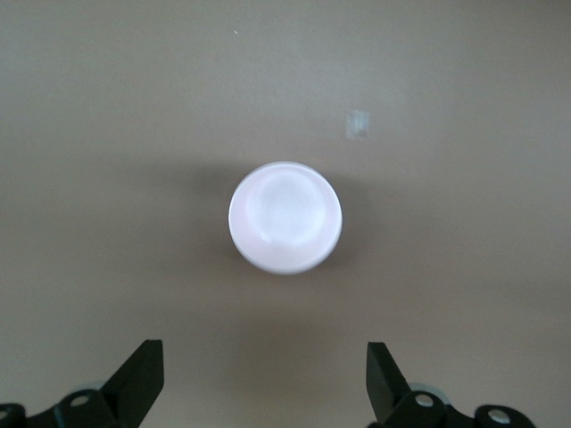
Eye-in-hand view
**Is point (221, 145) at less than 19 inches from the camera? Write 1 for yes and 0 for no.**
1

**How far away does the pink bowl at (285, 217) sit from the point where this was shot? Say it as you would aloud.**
Sixteen inches.

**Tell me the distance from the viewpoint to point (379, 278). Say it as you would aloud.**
Seventeen inches.

